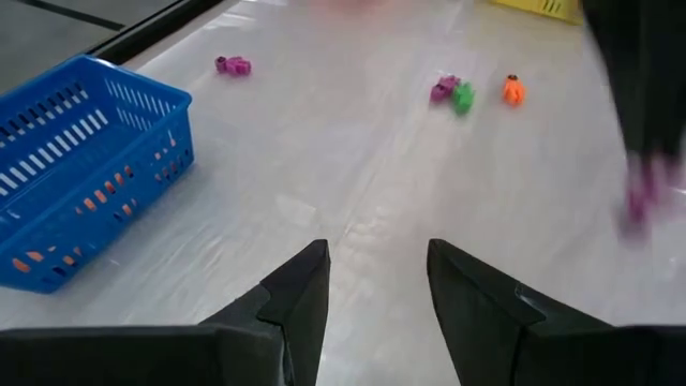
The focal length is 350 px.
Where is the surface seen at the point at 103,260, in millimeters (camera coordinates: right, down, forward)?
(-148, 39, 210)

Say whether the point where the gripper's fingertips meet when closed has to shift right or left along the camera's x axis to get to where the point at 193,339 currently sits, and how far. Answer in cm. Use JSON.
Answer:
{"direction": "left", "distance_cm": 2.6}

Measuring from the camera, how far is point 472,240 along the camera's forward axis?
227 mm

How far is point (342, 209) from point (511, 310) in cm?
18.0

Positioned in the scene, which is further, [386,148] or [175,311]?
[386,148]

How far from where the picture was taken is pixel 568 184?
0.26m

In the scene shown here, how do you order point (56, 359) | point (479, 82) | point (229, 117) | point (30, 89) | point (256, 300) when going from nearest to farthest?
point (56, 359) → point (256, 300) → point (30, 89) → point (229, 117) → point (479, 82)

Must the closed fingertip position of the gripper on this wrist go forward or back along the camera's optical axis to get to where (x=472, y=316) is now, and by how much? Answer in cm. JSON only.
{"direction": "back", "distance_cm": 3.5}

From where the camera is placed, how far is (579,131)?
29.3cm

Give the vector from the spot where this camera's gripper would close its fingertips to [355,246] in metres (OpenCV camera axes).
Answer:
(-0.004, 0.013, 0.113)

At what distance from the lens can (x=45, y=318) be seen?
0.615ft

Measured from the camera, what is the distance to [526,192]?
0.25m

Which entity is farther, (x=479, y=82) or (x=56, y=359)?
(x=479, y=82)

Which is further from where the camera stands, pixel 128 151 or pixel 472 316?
pixel 128 151

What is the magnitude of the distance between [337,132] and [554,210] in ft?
0.56

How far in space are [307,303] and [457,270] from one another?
0.04 metres

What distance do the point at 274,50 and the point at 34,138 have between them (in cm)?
21.8

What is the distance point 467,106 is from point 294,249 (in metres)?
0.20

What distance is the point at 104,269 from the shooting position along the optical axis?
206 millimetres

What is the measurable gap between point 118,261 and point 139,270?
0.053ft

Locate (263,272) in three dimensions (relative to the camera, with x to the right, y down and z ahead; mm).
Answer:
(-50, 46, 209)

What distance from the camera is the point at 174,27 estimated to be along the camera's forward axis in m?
0.39

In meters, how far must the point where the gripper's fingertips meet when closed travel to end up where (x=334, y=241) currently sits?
0.12

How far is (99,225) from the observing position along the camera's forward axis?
0.20 meters

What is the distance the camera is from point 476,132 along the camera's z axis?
0.952 ft

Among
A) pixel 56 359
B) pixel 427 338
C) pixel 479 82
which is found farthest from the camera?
pixel 479 82

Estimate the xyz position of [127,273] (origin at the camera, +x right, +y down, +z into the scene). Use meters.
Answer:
(-0.131, 0.046, 0.205)
